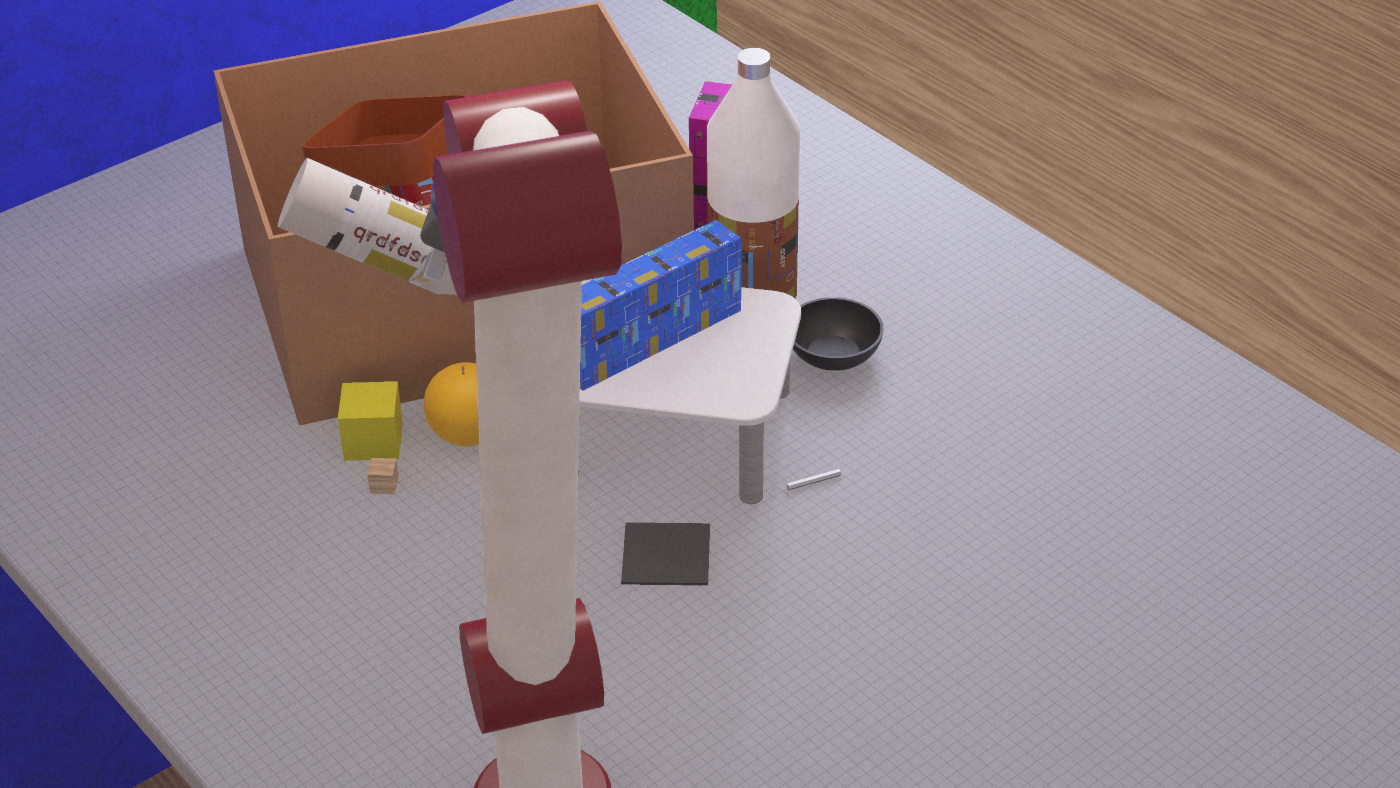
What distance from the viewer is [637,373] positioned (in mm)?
2081

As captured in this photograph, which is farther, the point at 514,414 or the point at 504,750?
the point at 504,750

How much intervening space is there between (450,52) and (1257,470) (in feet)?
2.964

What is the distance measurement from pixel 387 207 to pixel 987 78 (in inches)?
106.57

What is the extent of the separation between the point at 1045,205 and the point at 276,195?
198.3 cm

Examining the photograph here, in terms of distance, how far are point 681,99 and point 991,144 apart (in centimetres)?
167.9

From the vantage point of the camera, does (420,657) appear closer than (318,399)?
Yes

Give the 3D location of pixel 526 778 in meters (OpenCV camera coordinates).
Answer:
(-0.132, 0.292, 1.744)

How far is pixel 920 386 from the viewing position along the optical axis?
223.2 cm

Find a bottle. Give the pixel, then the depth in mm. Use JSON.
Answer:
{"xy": [757, 175], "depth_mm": 2143}

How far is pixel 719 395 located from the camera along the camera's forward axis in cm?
205.6

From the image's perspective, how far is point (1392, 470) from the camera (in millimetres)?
2131

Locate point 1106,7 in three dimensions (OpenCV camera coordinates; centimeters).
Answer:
(81.0, -77.0, 457.6)

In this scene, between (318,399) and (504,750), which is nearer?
(504,750)

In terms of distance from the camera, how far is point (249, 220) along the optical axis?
7.355ft

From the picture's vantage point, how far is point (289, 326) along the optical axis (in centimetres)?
212.1

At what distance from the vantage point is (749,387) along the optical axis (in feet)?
6.772

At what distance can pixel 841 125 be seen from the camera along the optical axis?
2584mm

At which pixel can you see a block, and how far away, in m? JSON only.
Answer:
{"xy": [370, 420], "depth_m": 2.126}
